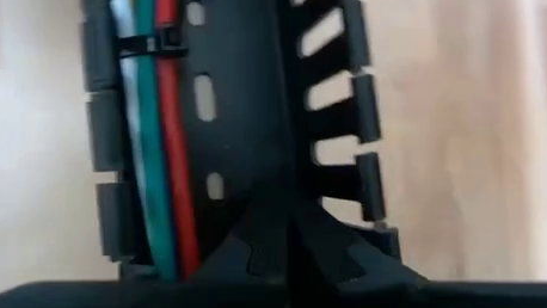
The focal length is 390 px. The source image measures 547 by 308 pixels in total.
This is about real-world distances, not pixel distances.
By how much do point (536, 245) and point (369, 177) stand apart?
0.256 feet

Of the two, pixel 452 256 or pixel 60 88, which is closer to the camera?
pixel 60 88

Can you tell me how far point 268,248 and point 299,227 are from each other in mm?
14

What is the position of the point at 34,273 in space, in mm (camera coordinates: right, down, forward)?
(-55, 28, 86)

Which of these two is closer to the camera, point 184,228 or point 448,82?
point 184,228

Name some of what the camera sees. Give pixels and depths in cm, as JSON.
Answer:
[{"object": "black ziptie", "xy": [152, 44], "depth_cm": 8.9}]

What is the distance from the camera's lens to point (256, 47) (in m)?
0.106

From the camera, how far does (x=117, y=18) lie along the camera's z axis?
86 mm

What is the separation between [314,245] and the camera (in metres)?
0.074

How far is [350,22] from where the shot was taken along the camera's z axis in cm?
8.6

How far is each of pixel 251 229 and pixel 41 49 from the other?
2.55 inches

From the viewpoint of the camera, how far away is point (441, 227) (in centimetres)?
11.7

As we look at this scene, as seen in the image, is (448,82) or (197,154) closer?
(197,154)

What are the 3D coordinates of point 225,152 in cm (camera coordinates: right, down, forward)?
(-1.3, -0.1, 10.1)

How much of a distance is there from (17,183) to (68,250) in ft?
0.064

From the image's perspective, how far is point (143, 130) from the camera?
87 millimetres

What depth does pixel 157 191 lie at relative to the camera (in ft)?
0.287

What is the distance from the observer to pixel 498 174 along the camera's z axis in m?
0.123
